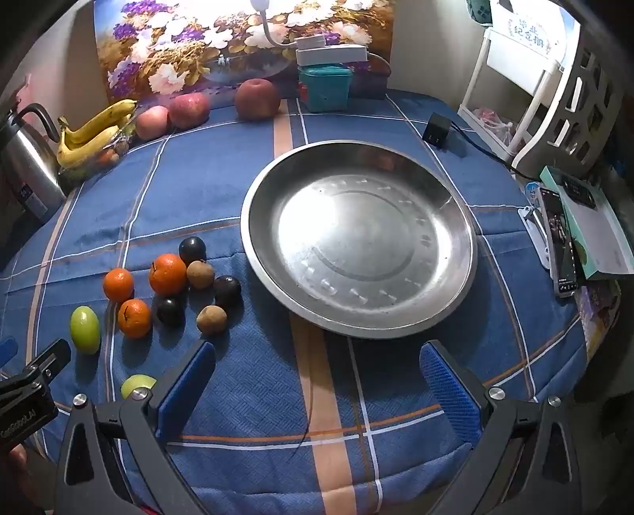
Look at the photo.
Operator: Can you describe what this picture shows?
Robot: Black robot grippers reach toward a table with a large metal dish, scattered small round fruit-like items, bananas, apples and a kettle, with a floral picture behind.
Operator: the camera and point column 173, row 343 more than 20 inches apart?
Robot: no
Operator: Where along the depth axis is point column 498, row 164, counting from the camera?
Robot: 13.4 inches
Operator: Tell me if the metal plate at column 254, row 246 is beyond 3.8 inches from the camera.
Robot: yes
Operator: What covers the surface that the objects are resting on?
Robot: A blue striped tablecloth
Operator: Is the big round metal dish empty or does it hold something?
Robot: The big round metal dish is empty.
